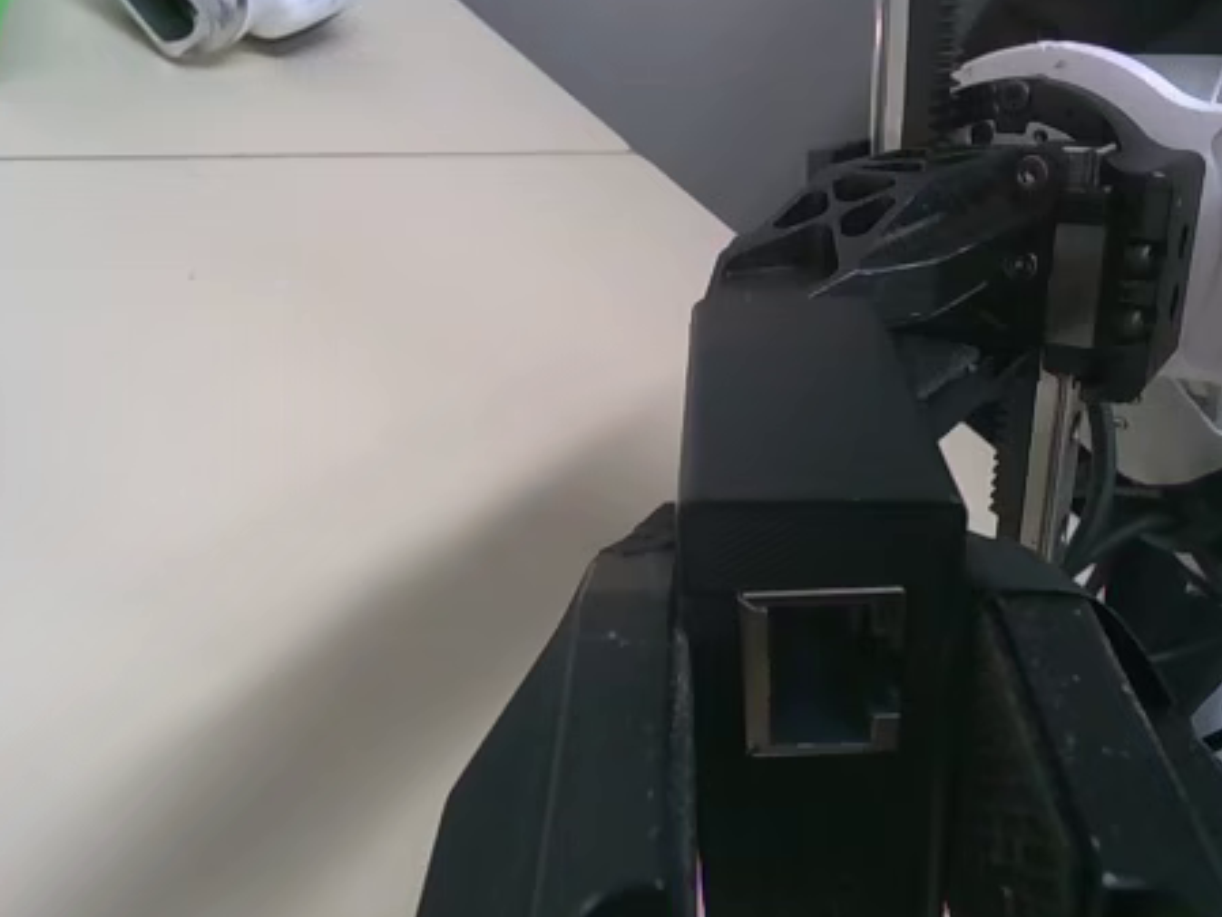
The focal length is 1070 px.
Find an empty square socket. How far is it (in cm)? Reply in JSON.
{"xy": [815, 665], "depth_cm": 7.4}
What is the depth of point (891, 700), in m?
0.074
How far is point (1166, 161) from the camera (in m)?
0.149
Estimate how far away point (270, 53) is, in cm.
43.4
